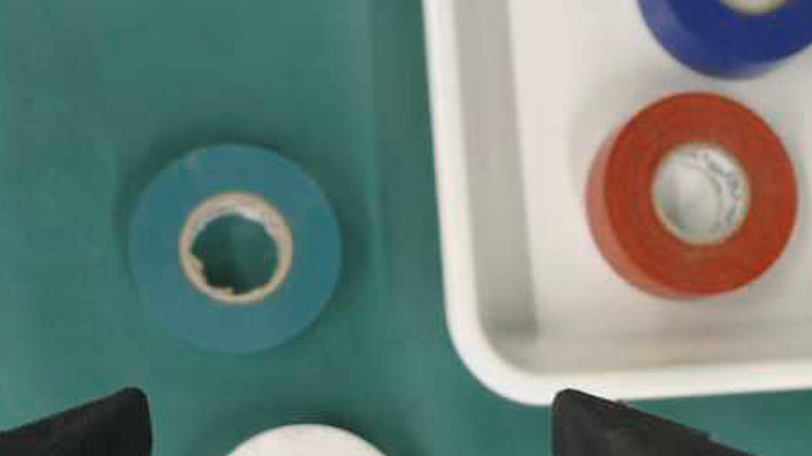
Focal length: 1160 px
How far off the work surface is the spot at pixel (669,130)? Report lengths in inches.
about 0.7 inches
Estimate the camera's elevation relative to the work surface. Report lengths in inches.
about 15.4 inches
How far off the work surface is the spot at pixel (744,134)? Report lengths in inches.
about 0.7 inches
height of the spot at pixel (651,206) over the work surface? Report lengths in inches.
about 0.7 inches
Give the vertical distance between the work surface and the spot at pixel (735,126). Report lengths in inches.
about 0.7 inches
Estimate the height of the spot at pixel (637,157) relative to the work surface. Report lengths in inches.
about 0.7 inches
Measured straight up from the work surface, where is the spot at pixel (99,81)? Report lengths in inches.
about 0.0 inches
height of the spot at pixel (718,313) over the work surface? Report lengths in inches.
about 0.0 inches
